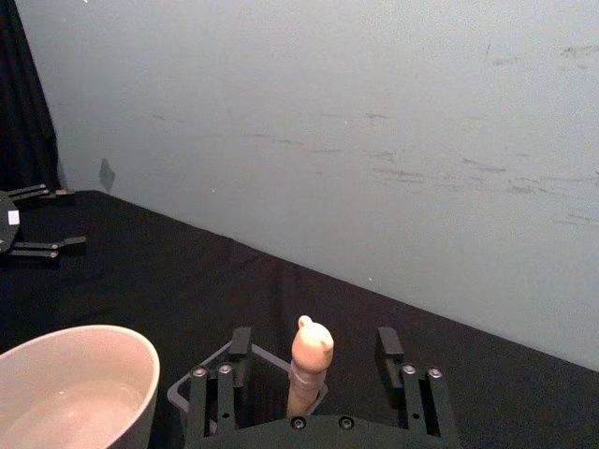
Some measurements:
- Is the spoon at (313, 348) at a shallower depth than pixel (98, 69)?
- yes
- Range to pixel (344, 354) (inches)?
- 14.6 in
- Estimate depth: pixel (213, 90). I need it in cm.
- 53.6 cm
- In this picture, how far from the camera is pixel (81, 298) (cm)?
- 45.8 cm
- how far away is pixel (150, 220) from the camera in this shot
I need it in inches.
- 26.9 in
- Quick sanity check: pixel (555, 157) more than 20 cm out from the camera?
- yes
